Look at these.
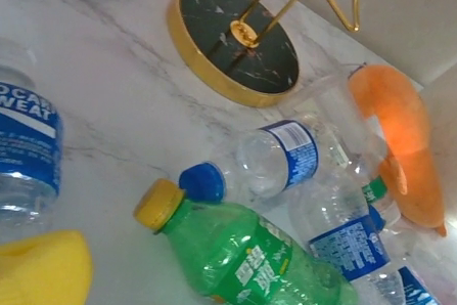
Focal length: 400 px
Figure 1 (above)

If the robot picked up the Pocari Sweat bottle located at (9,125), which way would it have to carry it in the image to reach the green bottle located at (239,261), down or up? down
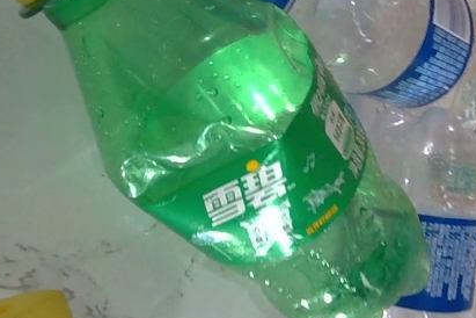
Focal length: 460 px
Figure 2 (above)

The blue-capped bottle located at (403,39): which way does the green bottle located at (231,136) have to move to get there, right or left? right
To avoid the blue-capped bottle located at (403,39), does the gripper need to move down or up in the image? down
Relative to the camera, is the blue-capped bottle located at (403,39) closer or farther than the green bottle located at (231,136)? farther
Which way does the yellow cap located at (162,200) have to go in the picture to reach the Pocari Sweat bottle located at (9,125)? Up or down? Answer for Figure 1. up
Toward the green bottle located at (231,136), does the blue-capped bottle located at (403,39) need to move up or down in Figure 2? down
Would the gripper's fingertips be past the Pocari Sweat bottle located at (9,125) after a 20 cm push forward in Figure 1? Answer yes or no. yes
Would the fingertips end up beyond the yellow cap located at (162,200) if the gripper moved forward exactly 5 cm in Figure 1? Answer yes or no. no
